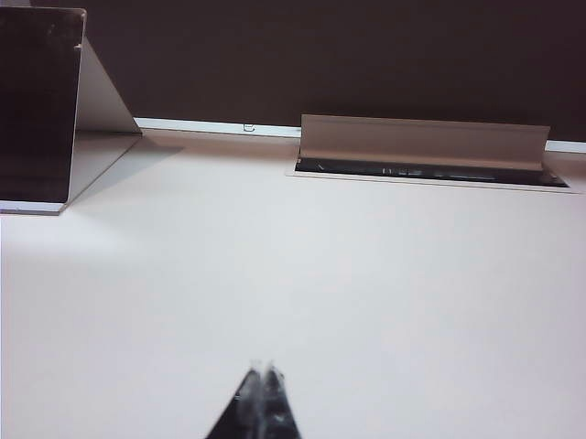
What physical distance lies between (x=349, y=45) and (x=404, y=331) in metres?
0.443

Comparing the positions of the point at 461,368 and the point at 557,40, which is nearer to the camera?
the point at 461,368

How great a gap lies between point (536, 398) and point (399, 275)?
0.140m

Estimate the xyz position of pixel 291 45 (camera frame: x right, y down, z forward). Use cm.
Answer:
(-1.0, -25.3, 61.1)

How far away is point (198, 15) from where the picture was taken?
599 mm

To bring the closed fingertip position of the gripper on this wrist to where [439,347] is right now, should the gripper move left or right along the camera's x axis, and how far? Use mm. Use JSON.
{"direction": "right", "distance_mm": 112}

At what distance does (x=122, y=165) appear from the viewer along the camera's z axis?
0.578m

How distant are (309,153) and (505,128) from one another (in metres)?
0.291

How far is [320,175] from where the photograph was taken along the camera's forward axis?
57.1cm

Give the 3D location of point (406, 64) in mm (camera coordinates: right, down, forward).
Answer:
(158, -225, 612)

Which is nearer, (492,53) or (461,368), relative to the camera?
(461,368)

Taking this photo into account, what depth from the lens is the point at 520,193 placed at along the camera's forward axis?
0.541 m

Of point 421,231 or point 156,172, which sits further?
point 156,172

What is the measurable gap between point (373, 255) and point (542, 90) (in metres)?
0.422

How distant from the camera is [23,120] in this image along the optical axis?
47.6 cm

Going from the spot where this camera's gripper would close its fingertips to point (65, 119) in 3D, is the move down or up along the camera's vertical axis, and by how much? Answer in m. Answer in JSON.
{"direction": "up", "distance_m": 0.150}

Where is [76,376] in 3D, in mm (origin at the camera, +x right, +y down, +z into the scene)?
(-144, 103, 272)

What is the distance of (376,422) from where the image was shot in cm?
24.9

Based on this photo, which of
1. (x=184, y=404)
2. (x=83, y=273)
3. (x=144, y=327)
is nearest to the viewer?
(x=184, y=404)

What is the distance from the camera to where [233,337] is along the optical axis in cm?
30.5

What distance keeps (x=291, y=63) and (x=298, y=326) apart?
44.0cm

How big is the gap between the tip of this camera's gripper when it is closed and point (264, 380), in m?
0.190

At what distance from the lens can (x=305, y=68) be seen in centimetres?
62.6

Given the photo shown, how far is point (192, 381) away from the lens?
271 millimetres

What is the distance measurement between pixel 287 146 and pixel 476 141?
0.941ft

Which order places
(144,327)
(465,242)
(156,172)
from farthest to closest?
(156,172) > (465,242) > (144,327)

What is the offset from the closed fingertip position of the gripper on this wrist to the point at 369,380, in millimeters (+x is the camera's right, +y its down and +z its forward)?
(56, 70, 179)
